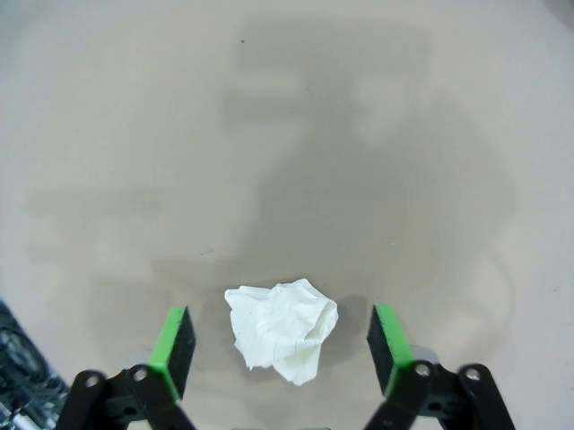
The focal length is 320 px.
**Question:** I need to know which of the paper at (282, 328) and point (143, 229) is farther from the camera. Format: JSON
**Answer:** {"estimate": "point (143, 229)"}

**Question:** Point (144, 159) and point (95, 299): how much farther off is the second one (mm)? Format: JSON
**Answer:** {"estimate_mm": 35}

**Question:** closer one? point (433, 377) / point (508, 273)
Format: JSON
**Answer:** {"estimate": "point (433, 377)"}

**Question:** What's the distance to point (412, 148) from the camera position (mm)? Format: JSON
**Answer:** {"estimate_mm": 126}

**Question:** Find the depth of point (390, 97). Answer in mm. Format: JSON
**Answer:** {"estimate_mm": 120}

